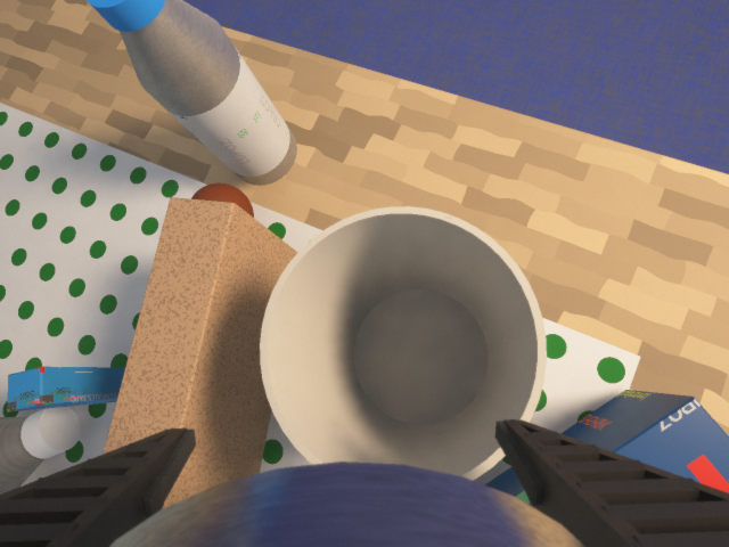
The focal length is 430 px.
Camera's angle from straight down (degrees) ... 17
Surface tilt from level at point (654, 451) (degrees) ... 0
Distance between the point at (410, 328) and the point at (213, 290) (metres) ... 0.12
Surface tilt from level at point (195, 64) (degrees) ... 67
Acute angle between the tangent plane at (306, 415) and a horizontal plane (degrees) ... 87
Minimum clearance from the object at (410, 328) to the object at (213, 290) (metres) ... 0.04
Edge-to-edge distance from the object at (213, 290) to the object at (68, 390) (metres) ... 0.06
